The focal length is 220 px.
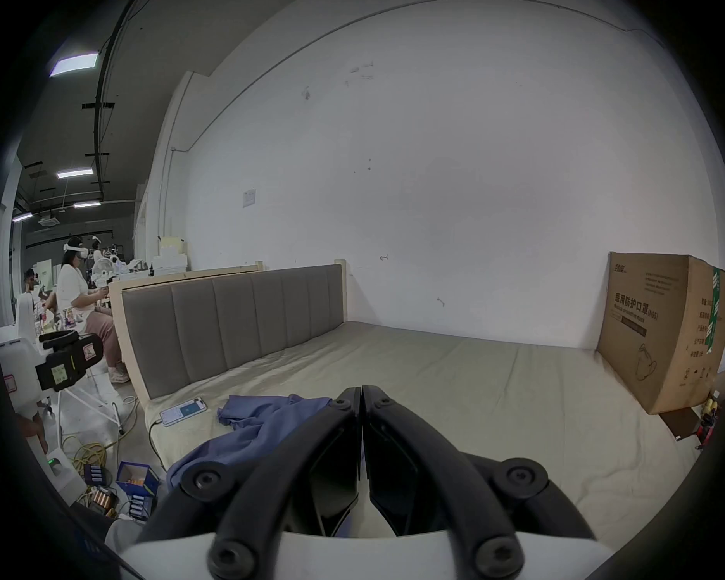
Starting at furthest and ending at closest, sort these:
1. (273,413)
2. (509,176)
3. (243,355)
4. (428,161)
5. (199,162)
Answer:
(199,162)
(428,161)
(509,176)
(243,355)
(273,413)

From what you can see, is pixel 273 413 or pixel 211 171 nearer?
pixel 273 413

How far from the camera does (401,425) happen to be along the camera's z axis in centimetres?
6.9

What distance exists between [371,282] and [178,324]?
1.013 m

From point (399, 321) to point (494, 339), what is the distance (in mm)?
545

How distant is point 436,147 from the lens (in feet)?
3.243

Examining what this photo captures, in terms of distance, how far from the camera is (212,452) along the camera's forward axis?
323 mm

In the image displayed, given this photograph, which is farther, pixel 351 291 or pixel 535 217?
pixel 351 291

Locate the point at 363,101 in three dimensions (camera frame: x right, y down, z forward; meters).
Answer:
(0.002, -1.271, 1.135)

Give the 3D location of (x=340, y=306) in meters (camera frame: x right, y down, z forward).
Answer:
(-0.134, 0.098, 1.336)

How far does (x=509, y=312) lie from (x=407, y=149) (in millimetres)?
1033

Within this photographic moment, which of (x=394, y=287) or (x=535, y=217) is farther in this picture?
(x=394, y=287)

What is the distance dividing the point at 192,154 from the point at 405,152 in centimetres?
400.3

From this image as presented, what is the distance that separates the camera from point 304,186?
4.821ft

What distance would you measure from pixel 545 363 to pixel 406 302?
2.579 feet

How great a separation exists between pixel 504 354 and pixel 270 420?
91.4 centimetres

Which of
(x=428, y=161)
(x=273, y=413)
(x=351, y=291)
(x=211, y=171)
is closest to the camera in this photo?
(x=273, y=413)

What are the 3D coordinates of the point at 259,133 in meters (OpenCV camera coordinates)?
(-1.025, -1.560, 1.685)

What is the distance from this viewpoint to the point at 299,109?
1.411 m

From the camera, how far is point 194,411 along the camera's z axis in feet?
1.461

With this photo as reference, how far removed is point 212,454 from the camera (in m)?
0.318

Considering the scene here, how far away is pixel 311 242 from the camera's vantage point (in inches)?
59.11

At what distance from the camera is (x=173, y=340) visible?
1.728 feet
